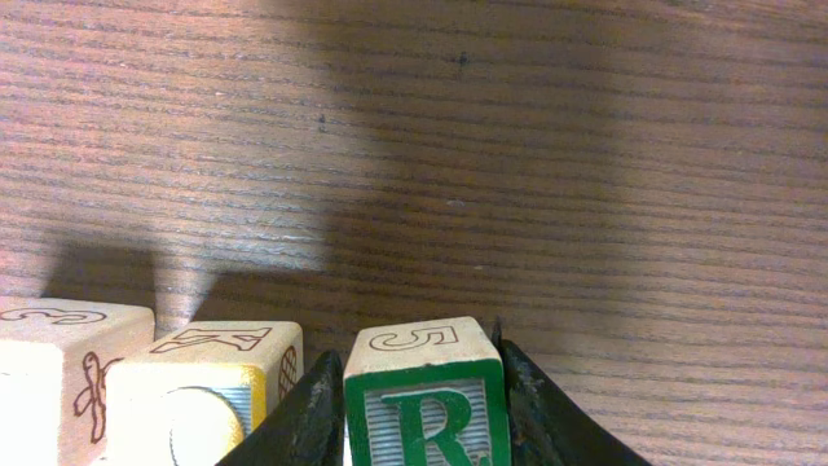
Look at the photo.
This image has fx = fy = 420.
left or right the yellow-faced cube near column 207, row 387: left
